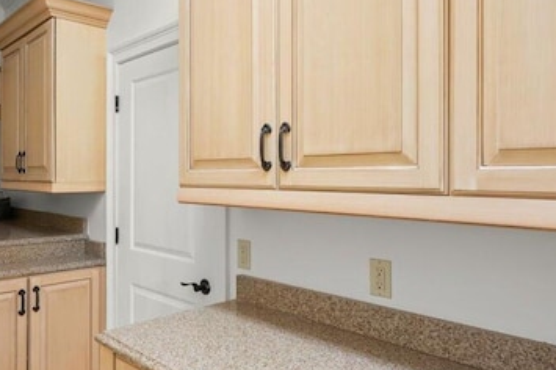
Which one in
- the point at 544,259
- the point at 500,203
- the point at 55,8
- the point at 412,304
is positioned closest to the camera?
the point at 500,203

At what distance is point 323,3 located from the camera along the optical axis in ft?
3.96

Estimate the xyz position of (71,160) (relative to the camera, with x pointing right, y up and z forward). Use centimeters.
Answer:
(-112, 13, 243)

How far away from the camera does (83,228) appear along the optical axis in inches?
110

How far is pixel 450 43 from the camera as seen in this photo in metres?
1.01

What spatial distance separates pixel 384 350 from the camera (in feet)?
4.60

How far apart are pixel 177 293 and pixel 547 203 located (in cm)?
169

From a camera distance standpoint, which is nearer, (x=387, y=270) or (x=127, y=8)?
(x=387, y=270)

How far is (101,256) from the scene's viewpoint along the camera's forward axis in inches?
104

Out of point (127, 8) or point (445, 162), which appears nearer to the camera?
point (445, 162)

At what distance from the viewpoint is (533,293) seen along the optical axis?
1.24 m

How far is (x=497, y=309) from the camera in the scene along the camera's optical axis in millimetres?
1292

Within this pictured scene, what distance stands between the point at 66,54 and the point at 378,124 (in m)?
1.94

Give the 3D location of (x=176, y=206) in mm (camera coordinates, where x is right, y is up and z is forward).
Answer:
(-488, -99, 2214)

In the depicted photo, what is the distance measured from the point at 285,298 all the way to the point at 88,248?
1.54 m

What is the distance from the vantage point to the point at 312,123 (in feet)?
4.07

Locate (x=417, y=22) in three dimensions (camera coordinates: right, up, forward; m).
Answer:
(0.28, 0.34, 1.05)

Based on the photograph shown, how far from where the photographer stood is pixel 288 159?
1.29 m

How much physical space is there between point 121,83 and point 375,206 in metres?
1.84

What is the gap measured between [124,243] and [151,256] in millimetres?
261

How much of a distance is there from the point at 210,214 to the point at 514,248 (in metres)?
1.13

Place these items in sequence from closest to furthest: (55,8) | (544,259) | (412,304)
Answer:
(544,259)
(412,304)
(55,8)

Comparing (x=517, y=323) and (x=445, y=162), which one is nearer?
(x=445, y=162)
